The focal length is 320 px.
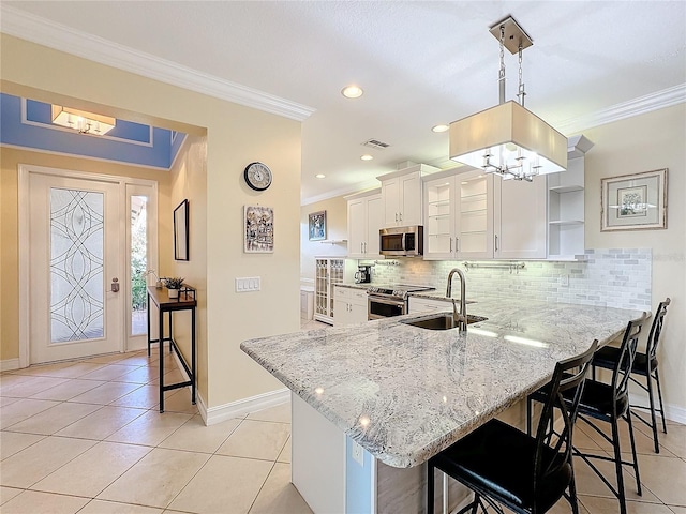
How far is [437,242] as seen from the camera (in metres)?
4.06

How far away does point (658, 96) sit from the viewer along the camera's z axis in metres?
2.57

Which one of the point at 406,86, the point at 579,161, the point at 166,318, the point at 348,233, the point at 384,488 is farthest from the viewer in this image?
the point at 348,233

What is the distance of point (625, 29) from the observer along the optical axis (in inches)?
73.1

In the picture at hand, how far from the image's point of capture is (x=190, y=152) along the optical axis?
124 inches

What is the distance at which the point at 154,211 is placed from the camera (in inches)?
173

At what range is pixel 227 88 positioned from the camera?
2.50m

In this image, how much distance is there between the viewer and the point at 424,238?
4137 mm

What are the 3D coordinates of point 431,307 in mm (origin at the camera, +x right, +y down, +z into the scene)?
(973, 560, 3568)

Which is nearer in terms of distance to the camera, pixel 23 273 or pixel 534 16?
pixel 534 16

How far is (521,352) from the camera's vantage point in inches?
60.6

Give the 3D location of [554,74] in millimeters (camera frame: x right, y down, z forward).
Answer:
(1513, -1306, 2318)

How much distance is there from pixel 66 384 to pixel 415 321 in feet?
11.4

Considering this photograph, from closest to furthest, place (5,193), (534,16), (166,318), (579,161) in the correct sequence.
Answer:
1. (534,16)
2. (579,161)
3. (5,193)
4. (166,318)

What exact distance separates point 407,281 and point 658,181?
2869 millimetres

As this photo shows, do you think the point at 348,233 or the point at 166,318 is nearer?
the point at 166,318

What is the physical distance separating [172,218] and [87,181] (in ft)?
3.31

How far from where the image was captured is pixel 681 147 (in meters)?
2.53

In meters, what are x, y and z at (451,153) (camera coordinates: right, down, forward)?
(0.62, -0.59, 1.84)

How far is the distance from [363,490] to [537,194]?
2916 mm

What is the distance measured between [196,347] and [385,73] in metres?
2.64

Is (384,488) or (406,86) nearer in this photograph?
(384,488)

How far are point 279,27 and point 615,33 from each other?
196cm
